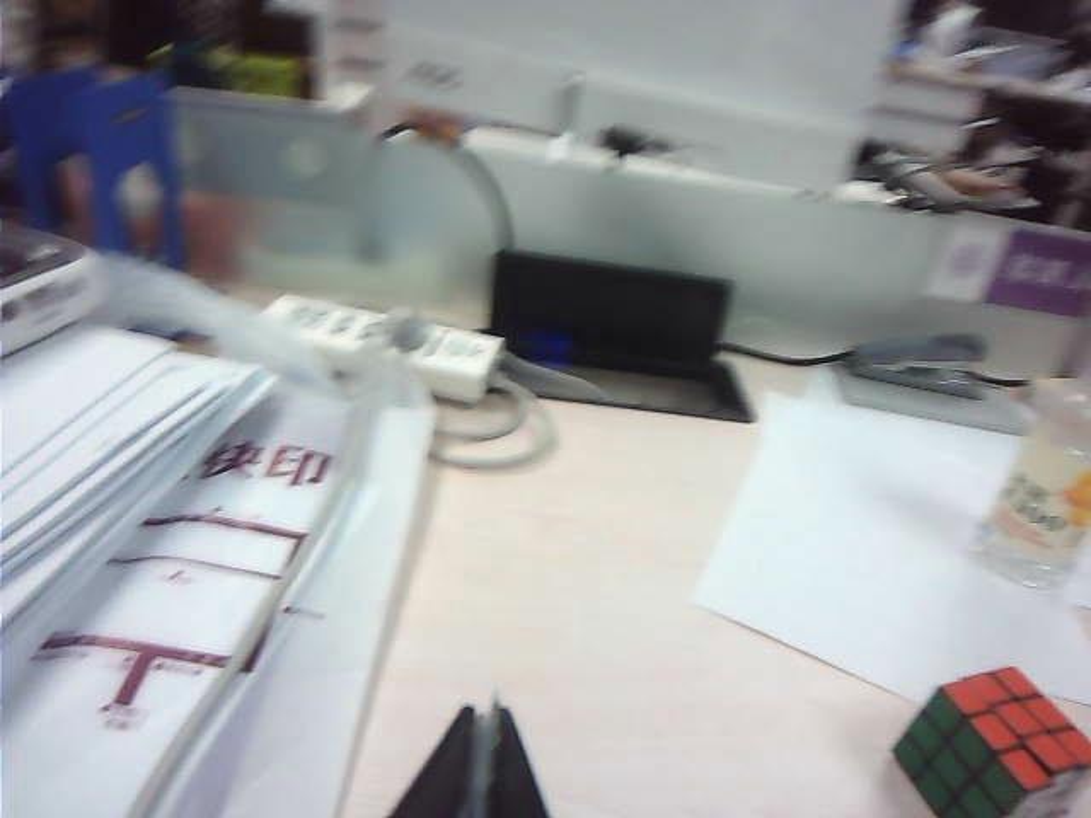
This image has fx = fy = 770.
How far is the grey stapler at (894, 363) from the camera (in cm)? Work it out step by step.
True size ≈ 11.7 cm
Edges: (846, 362), (967, 366)
Apparent size = sqrt((967 - 846)^2 + (366 - 362)^2) = 121 px
Depth = focal length * true size / apparent size = 770 * 11.7 / 121 = 74.5 cm
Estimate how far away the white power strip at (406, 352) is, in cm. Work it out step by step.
True size ≈ 18.6 cm
Edges: (272, 320), (492, 373)
Apparent size = sqrt((492 - 272)^2 + (373 - 320)^2) = 226 px
Depth = focal length * true size / apparent size = 770 * 18.6 / 226 = 63.4 cm
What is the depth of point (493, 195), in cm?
73.4
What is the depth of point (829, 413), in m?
0.728
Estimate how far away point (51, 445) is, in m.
0.401
